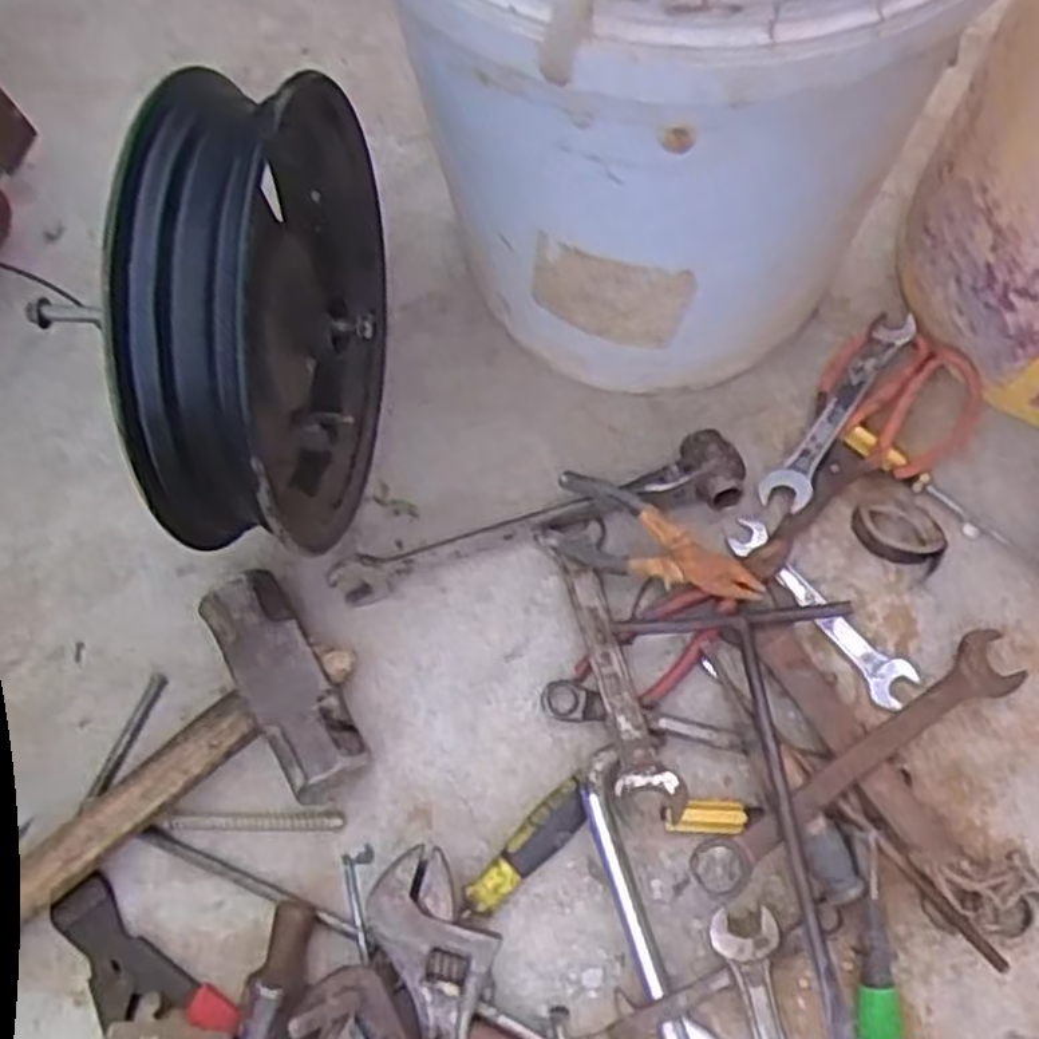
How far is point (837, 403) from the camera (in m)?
0.671
